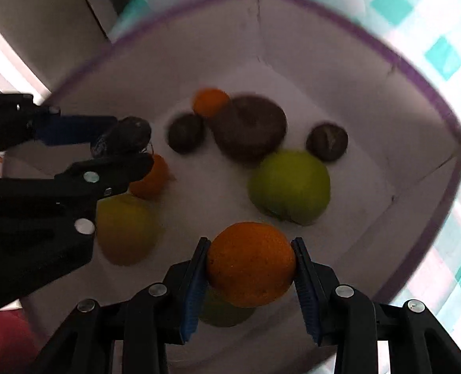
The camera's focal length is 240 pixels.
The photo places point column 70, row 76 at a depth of 16.2 cm.
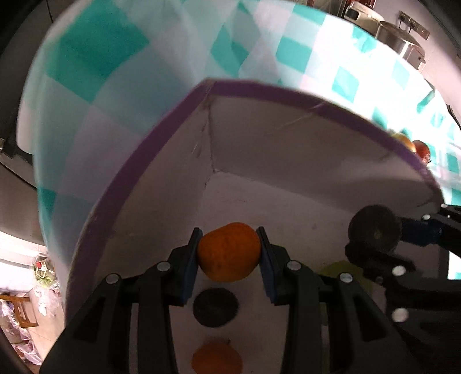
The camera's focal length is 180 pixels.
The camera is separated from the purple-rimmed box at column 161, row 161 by 9.0 cm.
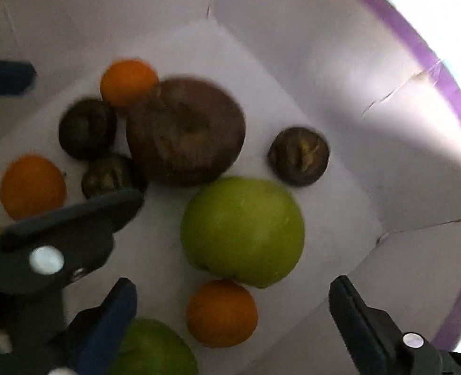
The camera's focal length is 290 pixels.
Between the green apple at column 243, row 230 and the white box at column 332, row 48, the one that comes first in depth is the green apple.
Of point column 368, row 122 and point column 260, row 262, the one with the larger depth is point column 368, row 122.
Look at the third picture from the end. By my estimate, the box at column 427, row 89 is 12.3 cm from the camera.
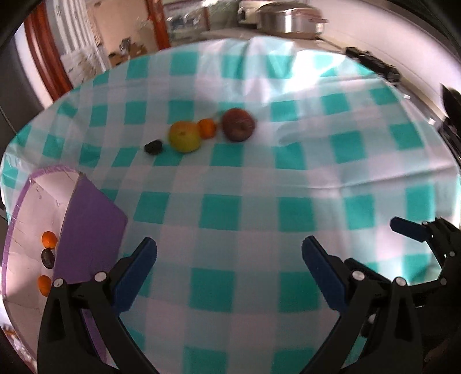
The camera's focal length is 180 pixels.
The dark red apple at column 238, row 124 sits 28.4 cm from the camera.
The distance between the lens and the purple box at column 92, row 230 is 16.4 cm.
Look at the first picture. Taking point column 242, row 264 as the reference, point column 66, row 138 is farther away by 2.3 cm.
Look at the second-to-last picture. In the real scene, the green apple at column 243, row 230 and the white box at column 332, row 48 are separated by 12.2 cm, point to point.
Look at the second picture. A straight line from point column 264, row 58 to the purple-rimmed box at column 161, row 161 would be 19.7 cm long.
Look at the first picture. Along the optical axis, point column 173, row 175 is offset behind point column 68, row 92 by 7.0 cm.
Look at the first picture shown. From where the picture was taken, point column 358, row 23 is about 24.4 cm away.
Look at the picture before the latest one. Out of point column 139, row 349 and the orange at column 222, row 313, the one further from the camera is the orange at column 222, row 313.
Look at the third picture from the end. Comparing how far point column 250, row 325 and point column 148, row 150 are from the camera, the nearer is point column 148, row 150.
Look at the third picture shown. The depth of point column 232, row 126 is 14.5 cm.
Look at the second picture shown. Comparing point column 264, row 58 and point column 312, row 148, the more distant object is point column 264, row 58.
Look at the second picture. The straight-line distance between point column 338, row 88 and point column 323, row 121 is 21.7 cm.
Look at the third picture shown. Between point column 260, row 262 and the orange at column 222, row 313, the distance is 3.7 cm.
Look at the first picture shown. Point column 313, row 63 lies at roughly 21.0 cm from the camera.
